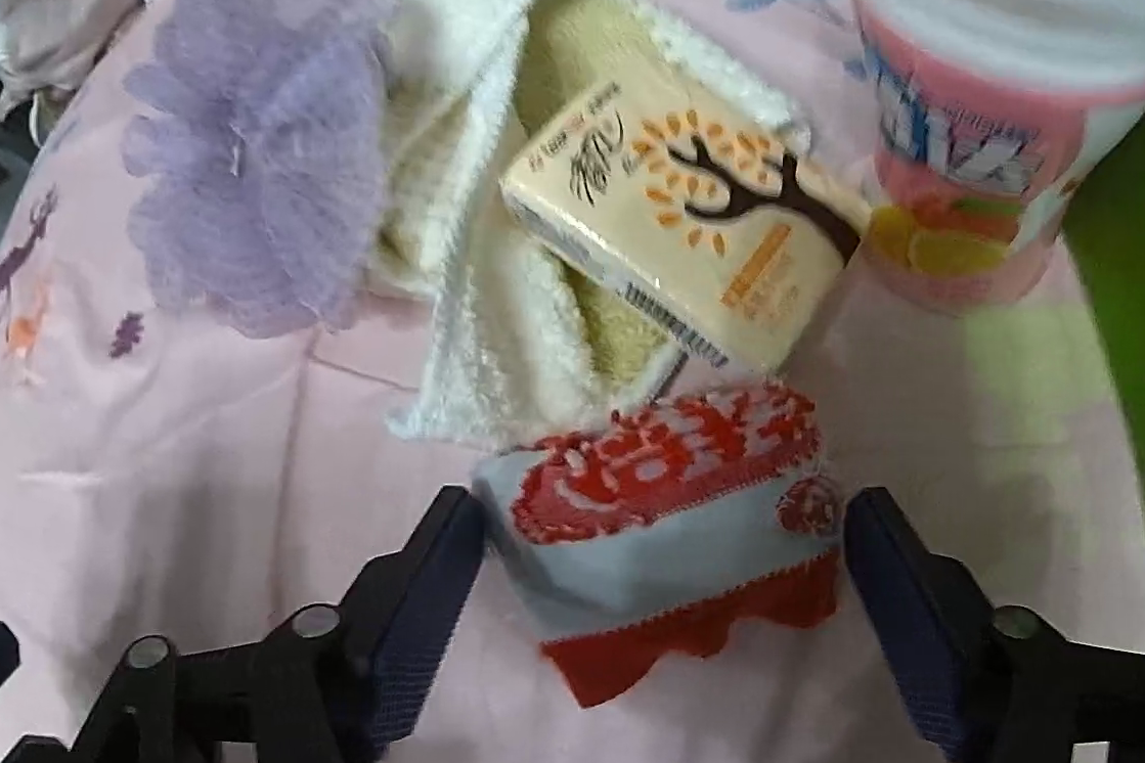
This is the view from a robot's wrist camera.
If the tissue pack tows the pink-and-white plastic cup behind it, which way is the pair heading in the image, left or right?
Left

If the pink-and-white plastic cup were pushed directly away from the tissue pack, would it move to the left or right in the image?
Right

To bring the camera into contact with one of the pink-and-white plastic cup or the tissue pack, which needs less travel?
The pink-and-white plastic cup

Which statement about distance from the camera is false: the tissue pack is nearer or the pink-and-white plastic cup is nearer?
The tissue pack is nearer

